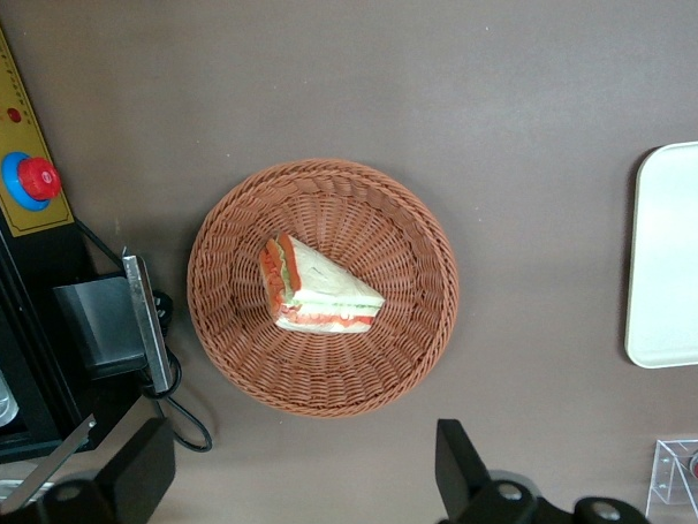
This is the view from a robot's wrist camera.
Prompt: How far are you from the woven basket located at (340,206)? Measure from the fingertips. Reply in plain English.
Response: About 0.363 meters straight-line.

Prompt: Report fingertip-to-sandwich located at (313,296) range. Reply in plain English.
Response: I'd put it at 0.263 meters.

